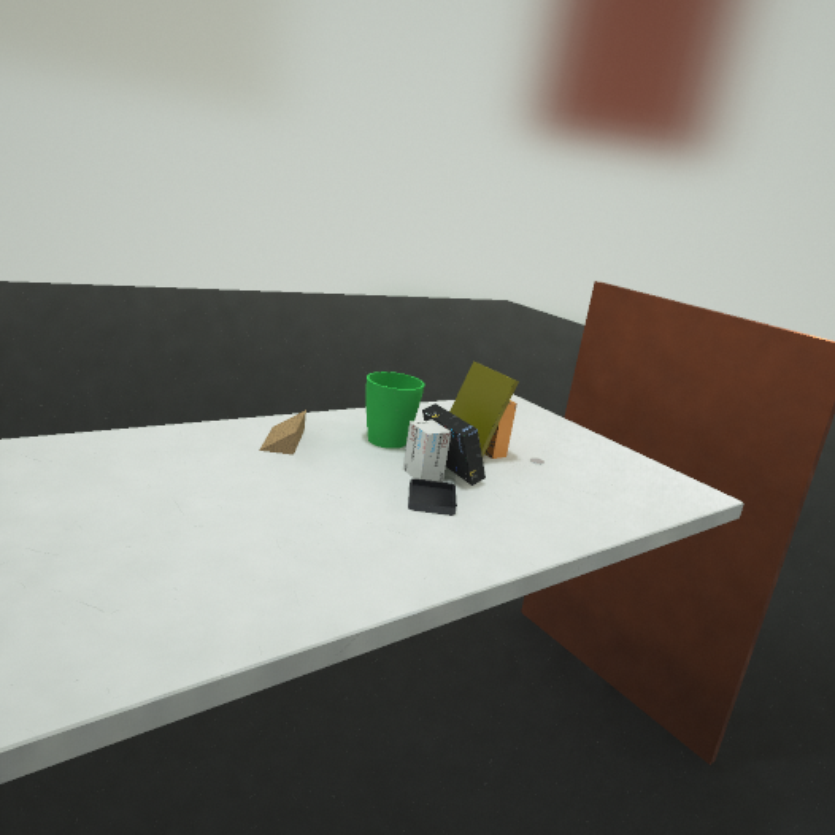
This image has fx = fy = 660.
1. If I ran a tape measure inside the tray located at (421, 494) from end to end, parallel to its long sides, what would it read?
Approx. 7cm
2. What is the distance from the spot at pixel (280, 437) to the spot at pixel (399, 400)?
Approx. 18cm
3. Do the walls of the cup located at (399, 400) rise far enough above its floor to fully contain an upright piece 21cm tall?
No
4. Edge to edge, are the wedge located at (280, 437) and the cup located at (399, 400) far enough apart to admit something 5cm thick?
Yes
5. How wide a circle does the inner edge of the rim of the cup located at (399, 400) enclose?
Approx. 8cm
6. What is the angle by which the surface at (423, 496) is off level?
Approx. 6°
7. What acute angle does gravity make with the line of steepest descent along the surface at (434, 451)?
Approx. 0°
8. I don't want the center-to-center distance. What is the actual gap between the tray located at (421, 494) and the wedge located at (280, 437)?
Approx. 18cm
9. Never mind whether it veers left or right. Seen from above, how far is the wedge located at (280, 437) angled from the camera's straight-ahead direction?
Approx. 3°
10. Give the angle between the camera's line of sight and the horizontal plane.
Approx. 19°
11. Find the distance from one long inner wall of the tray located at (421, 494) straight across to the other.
Approx. 6cm
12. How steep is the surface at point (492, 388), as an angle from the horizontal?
Approx. 69°
